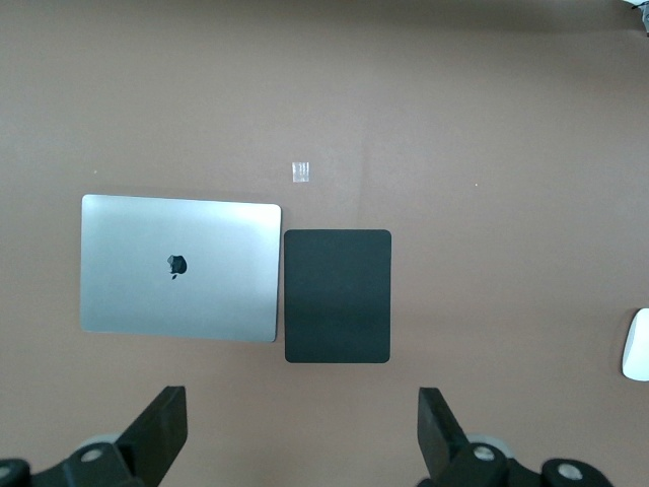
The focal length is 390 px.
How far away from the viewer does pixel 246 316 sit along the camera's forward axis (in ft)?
1.961

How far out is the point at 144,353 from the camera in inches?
24.30

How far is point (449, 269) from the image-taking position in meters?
0.598

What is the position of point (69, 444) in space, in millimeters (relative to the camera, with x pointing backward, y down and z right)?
(-635, 321, -421)

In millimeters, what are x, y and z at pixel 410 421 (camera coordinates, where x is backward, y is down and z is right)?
(-622, 276, 131)

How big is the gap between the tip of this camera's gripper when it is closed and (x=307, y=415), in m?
0.503

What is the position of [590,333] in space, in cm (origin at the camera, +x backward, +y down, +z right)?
(-60.4, 13.3, 40.8)

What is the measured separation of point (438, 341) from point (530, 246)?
201mm

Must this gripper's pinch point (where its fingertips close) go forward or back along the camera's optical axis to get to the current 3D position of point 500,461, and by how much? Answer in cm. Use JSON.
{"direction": "back", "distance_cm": 6.4}

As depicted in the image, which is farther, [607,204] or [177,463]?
[177,463]

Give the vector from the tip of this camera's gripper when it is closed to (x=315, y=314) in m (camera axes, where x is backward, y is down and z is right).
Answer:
(-0.441, 0.039, -0.008)

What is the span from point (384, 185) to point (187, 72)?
0.335 m

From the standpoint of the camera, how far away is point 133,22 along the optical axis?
0.567 meters

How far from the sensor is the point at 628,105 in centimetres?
56.7

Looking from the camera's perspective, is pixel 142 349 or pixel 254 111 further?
pixel 142 349

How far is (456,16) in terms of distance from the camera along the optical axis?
558 mm

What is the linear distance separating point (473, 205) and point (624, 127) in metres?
0.245

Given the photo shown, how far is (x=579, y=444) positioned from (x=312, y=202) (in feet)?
1.881

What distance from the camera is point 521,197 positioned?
0.584 m

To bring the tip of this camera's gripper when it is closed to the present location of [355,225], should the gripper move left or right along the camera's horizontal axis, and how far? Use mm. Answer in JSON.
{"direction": "right", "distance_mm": 52}

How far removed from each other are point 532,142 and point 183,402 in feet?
1.956

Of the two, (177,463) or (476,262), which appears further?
(177,463)

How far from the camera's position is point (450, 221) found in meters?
0.590

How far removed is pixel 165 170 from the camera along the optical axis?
58.9cm

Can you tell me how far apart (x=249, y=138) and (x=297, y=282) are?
0.743ft
